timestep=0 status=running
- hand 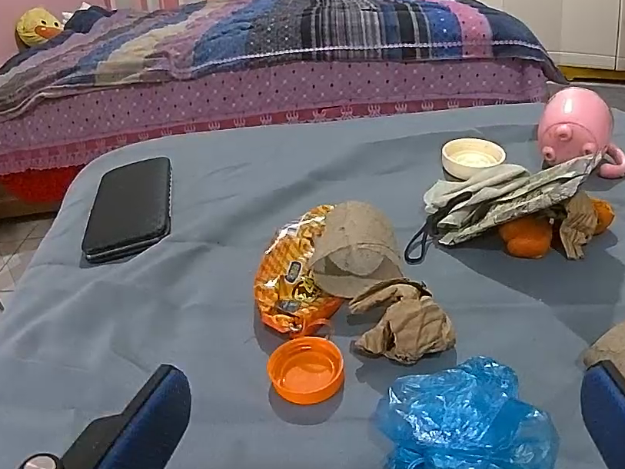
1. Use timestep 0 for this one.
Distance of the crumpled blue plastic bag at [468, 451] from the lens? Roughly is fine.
16 cm
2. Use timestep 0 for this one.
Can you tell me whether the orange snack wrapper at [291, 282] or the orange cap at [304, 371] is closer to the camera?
The orange cap
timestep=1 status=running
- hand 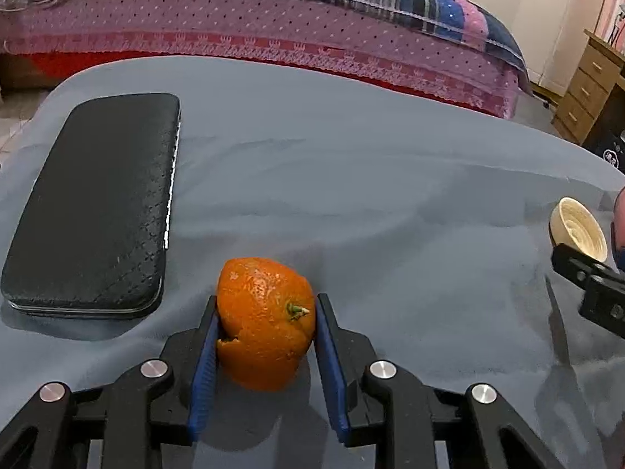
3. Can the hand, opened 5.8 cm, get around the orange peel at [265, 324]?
Yes
